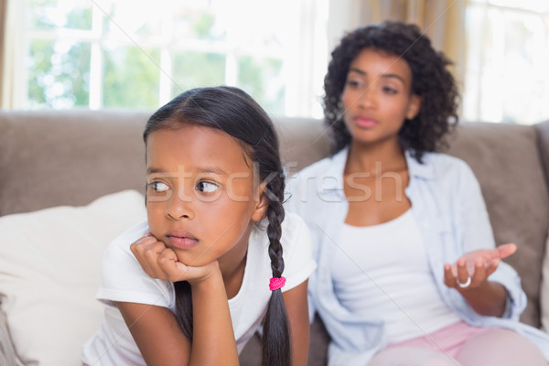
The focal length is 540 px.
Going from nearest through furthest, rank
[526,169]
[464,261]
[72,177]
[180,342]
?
[180,342], [464,261], [72,177], [526,169]

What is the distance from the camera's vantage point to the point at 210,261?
2.79 ft

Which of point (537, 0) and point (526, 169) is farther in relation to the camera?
point (537, 0)

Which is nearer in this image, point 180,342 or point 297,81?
point 180,342

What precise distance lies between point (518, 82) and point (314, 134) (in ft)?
6.72

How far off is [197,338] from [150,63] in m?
2.41

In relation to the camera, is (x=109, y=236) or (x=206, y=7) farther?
(x=206, y=7)

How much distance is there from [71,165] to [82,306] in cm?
43

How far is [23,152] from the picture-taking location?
1.37 meters

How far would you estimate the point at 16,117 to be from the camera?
1420mm

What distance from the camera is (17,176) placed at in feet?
4.40

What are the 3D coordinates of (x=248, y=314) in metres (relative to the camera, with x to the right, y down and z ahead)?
(-0.05, 0.24, 1.01)

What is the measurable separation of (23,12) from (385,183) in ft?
7.12

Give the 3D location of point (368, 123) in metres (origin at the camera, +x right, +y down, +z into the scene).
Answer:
(0.24, -0.15, 1.39)

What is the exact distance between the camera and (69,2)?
2.82 metres

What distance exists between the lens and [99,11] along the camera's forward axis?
2.79 m

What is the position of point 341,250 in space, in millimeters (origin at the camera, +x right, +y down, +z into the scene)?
(159, 159, 1286)

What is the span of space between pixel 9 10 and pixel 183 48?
2.84ft

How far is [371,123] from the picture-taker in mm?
1395

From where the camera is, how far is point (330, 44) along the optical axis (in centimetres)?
289

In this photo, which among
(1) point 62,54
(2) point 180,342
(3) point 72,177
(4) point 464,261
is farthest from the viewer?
(1) point 62,54

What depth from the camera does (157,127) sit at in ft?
2.88

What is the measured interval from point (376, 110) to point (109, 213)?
0.71 meters
